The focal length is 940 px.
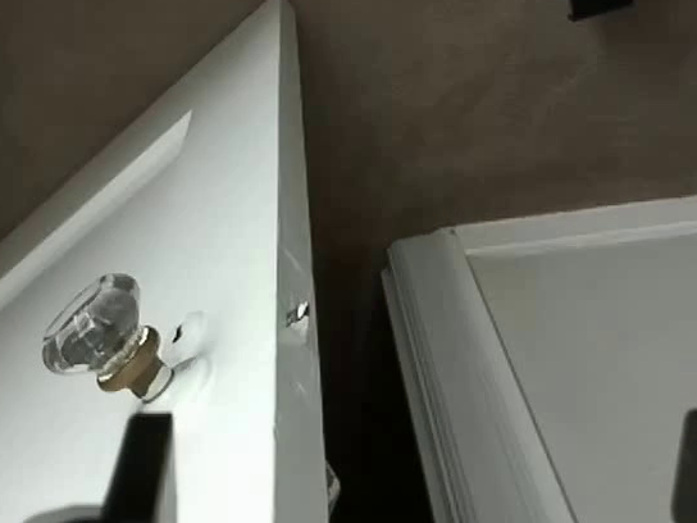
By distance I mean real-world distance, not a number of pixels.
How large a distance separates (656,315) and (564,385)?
19.7cm

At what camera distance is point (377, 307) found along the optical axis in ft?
4.694

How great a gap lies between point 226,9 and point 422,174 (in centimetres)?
35.1

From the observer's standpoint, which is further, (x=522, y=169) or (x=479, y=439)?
(x=522, y=169)

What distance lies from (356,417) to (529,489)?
2.241 ft

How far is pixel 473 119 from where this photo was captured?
1320 millimetres

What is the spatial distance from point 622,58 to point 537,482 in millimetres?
670

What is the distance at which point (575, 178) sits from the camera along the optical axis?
4.502ft

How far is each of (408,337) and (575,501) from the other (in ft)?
1.103

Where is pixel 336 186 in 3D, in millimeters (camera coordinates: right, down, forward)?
(-19, -105, 1341)

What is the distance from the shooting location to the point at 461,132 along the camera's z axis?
1327 millimetres

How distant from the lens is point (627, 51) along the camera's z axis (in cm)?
130.0

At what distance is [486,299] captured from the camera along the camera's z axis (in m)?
1.241

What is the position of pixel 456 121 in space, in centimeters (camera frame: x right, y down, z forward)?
(14.4, -19.0, 132.0)

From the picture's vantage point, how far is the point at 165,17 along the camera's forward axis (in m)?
1.225

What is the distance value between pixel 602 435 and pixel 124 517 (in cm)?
88.6

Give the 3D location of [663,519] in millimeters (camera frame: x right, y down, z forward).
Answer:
(270, 224, 831)

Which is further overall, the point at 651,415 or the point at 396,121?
the point at 396,121

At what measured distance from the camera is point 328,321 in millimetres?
1434

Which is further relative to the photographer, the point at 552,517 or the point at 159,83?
the point at 159,83

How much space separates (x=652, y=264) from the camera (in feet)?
4.218
